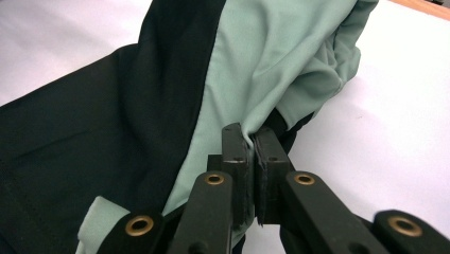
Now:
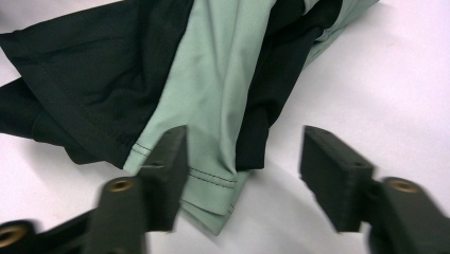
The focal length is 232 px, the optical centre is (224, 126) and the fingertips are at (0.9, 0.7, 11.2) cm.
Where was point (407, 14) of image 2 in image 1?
[374, 85]
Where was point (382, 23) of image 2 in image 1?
[353, 94]
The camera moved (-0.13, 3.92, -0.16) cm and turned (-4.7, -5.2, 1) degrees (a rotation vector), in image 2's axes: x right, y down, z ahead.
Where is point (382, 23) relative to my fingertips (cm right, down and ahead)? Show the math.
Match in image 1: (353, 94)
Lens distortion: small
Corrected for the turn = (353, 94) rotated by (4.7, 5.2, -1) degrees = (384, 69)
Parallax in y = 69 - 23 = 46 px
Pixels from centre = 69 - 126 = -57 px
Depth = (focal length * move down - pixels from centre * move ahead) / parallax = (232 * 3.92 - (-57) * (-0.16)) / 46 = (909.44 - 9.12) / 46 = 900.32 / 46 = 19.6 cm
Right of the camera ~ 13.6 cm
Down from the camera ~ -8.9 cm
From the fingertips = (right, down, depth) - fingertips = (13.6, -8.9, 19.6) - (0.9, 0.7, 11.2) = (12.7, -9.6, 8.4) cm
Would the fingertips close on that exact spot? no
